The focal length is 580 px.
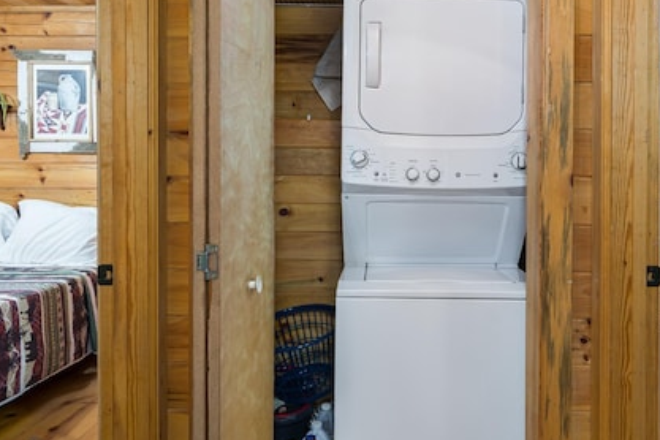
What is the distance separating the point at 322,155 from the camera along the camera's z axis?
7.79 ft

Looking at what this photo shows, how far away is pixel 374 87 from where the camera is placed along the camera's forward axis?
1986 mm

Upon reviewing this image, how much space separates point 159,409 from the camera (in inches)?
60.2

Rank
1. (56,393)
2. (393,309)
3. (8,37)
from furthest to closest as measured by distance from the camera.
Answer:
(8,37)
(56,393)
(393,309)

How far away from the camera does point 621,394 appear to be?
4.67ft

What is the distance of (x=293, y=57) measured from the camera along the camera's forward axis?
7.70 ft

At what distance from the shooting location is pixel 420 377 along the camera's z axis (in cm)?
183

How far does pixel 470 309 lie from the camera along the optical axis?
5.89 feet

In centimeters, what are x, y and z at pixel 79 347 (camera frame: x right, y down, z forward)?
(-130, 66, 328)

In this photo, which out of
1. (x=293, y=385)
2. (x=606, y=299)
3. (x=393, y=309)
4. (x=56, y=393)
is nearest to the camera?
(x=606, y=299)

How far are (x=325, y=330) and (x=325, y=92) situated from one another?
0.95m

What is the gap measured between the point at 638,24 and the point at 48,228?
3.45 meters

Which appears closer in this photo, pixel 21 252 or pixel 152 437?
pixel 152 437

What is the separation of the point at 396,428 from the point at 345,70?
118 cm

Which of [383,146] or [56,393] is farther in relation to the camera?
[56,393]

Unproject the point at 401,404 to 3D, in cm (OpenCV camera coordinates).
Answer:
(22, 57, 184)

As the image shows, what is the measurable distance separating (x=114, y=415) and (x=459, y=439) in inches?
38.8

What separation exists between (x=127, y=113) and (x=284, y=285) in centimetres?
116

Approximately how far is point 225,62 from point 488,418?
4.24ft

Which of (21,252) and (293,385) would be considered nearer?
(293,385)

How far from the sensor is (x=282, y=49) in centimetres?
234

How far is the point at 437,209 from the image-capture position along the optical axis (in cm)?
206

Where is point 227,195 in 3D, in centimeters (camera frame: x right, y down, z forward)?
(-22, -6, 132)
